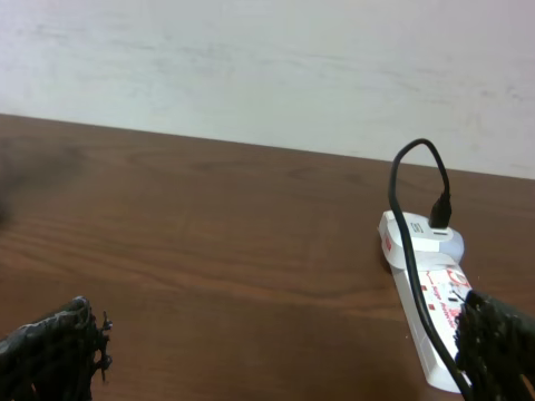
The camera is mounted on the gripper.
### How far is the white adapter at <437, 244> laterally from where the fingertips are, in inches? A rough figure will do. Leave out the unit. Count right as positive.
6

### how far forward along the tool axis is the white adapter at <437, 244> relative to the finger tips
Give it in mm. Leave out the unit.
215

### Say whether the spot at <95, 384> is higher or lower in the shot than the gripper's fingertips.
lower

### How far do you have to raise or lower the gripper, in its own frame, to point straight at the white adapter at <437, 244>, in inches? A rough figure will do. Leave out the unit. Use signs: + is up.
-4

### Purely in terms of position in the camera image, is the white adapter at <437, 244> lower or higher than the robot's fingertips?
higher

